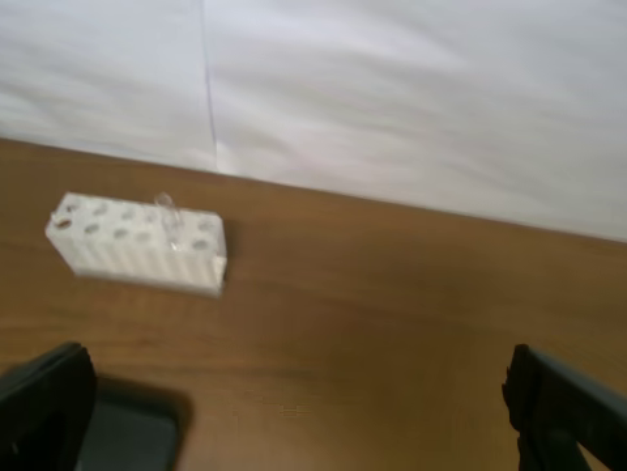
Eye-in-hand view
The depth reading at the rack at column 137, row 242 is 44.6 cm.
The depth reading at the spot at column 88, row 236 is 44.8 cm.
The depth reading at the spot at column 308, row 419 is 43.9 cm.
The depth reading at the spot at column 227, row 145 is 58.3 cm.
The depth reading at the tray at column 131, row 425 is 41.3 cm.
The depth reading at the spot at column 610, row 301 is 56.4 cm.
